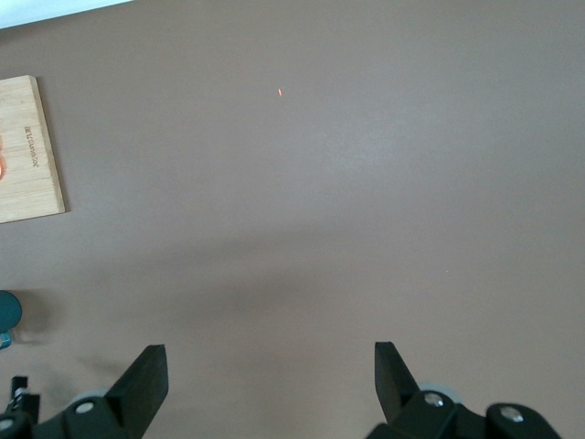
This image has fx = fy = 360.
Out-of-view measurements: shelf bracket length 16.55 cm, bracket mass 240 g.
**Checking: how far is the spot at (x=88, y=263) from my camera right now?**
~0.64 m

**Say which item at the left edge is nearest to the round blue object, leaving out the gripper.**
The wooden board is above it

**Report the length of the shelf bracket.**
The shelf bracket is 16.55 cm long.

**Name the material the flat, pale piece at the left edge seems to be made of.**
Wood

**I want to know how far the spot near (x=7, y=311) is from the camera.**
~0.62 m

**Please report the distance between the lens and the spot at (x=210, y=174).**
~0.61 m

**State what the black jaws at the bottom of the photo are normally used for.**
Gripping and picking up objects

